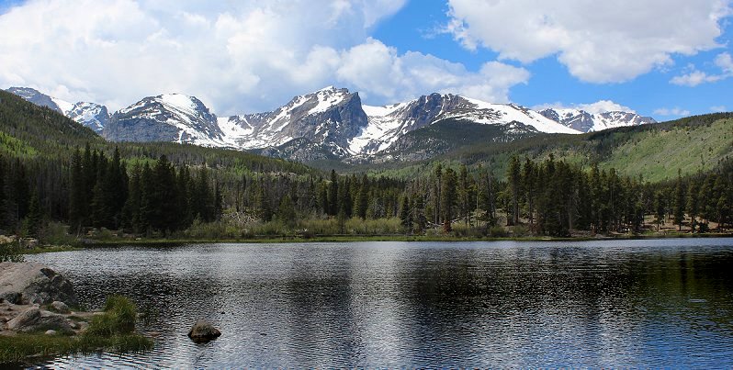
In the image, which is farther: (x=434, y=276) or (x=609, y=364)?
(x=434, y=276)

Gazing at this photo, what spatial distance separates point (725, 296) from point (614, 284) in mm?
12450

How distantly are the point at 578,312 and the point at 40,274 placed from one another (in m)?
46.1

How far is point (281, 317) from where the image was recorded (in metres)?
48.4

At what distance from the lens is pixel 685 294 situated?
57.4 m

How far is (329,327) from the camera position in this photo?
44094 mm

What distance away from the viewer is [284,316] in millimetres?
48812

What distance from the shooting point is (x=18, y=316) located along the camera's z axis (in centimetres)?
3947

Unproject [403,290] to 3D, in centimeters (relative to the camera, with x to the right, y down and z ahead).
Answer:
(411, 1167, 6341)

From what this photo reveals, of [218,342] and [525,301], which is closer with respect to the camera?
[218,342]

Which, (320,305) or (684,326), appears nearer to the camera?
(684,326)

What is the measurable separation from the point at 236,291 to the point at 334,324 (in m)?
22.6

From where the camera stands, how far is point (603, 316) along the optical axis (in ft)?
156

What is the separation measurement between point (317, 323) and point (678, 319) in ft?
92.3

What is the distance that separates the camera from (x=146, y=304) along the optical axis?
180ft

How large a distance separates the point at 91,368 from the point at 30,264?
2271 cm

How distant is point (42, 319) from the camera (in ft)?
131

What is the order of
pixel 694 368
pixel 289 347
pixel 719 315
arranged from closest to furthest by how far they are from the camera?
pixel 694 368, pixel 289 347, pixel 719 315

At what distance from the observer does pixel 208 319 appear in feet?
157

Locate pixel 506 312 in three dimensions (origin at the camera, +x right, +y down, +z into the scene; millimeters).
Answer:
(12079, 11010, 49500)

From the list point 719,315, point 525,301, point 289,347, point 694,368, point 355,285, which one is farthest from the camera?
point 355,285

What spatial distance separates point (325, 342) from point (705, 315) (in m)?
31.0

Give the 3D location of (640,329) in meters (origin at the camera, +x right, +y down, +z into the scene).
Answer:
(20.08, 10.56, 42.03)
